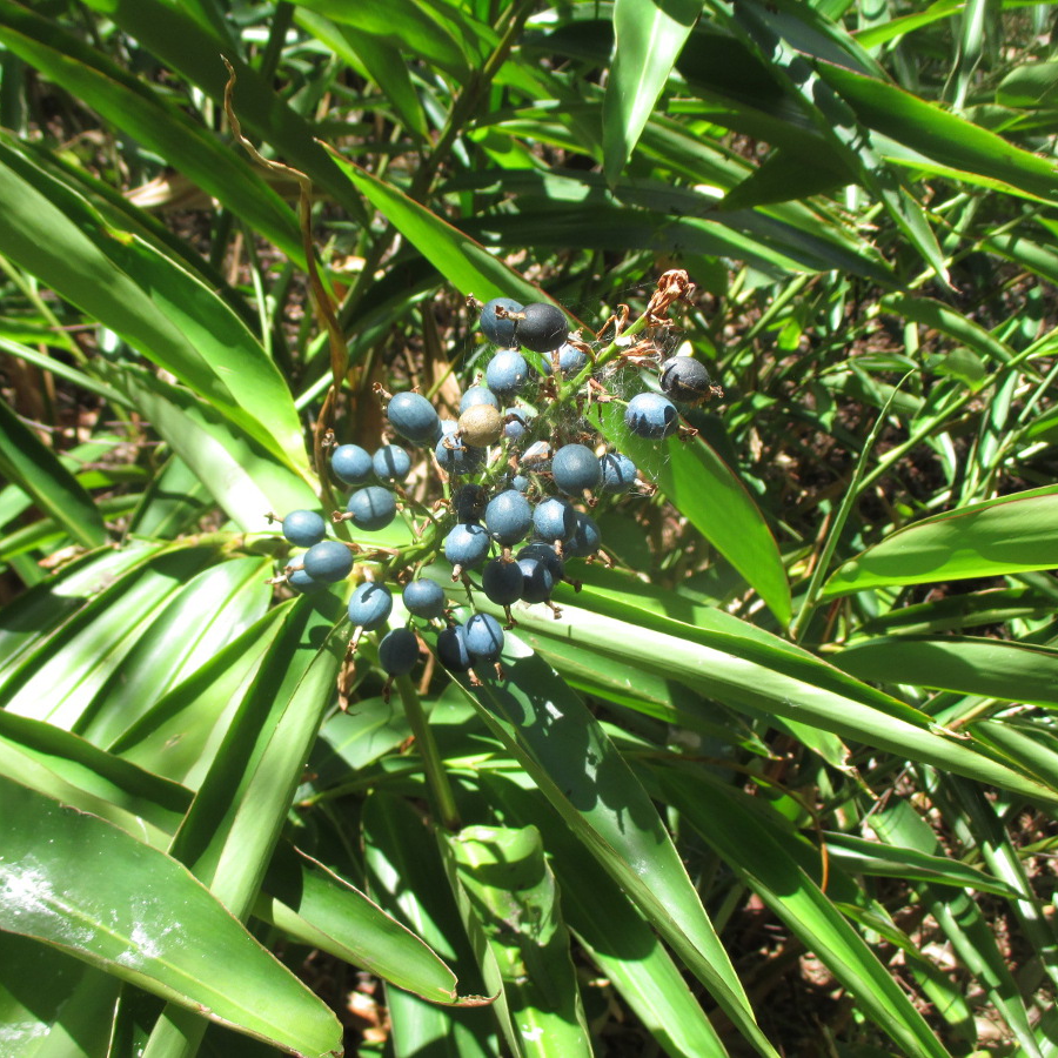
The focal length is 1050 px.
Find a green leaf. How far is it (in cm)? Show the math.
Pixel: (767, 682)
Opposite edges: (522, 609), (1051, 796)
Apparent size = sqrt((1051 - 522)**2 + (796 - 609)**2) = 561 px
Actual size ~ 14.5 cm
Depth = focal length * actual size / apparent size = 1050 * 14.5 / 561 = 27.1 cm
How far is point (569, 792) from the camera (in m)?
0.288
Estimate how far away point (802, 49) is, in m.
0.309
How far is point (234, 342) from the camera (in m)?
0.319
